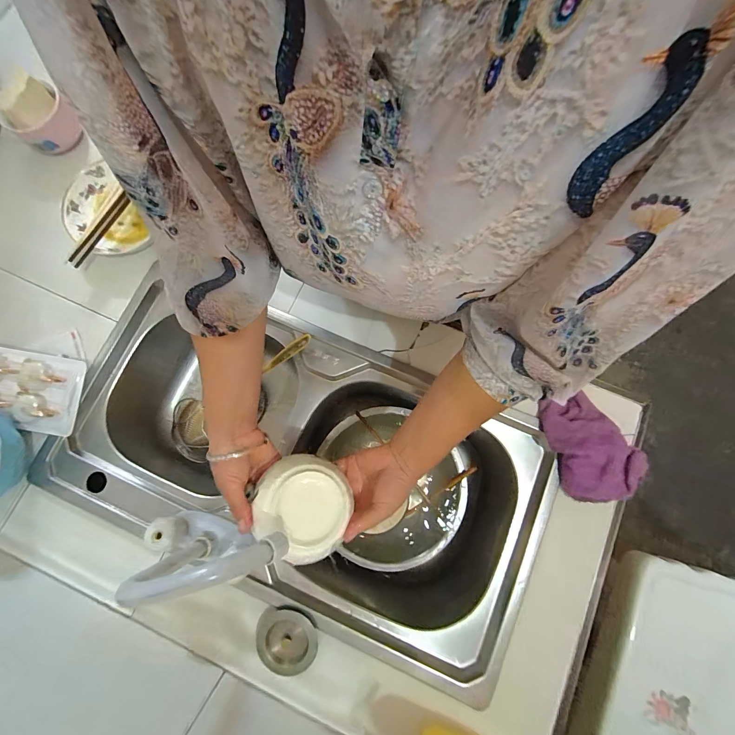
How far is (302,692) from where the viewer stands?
45.9 centimetres

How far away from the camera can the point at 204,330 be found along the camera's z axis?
13.82 inches

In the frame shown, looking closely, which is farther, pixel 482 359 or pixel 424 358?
pixel 424 358

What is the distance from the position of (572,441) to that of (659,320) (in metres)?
0.284

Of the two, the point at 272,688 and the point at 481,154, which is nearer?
the point at 481,154

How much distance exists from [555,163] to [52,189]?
2.960 ft

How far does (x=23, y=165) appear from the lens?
0.639m

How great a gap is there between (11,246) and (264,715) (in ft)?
2.898

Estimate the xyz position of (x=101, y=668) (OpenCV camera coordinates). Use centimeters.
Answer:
(-35.3, 39.9, 44.6)

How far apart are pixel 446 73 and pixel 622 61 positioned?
6.9 cm

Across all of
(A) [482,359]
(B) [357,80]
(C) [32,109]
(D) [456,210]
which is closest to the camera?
(B) [357,80]

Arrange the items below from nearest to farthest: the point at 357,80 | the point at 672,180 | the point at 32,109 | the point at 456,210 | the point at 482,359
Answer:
the point at 672,180 → the point at 357,80 → the point at 456,210 → the point at 482,359 → the point at 32,109

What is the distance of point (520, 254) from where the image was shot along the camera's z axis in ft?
0.733

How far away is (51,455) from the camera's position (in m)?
0.521

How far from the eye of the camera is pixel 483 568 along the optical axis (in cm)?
55.4

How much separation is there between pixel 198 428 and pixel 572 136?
64.8 cm

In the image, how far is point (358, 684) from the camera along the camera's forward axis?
46.1 centimetres

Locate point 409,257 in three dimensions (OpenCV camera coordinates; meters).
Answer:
(0.031, -0.082, 0.250)

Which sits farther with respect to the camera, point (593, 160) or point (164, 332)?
point (164, 332)

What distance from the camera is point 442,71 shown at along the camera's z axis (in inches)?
6.07

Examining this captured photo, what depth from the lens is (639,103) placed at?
139mm

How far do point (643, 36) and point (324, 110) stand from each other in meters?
0.136

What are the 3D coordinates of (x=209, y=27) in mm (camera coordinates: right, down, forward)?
(-74, -160, 158)
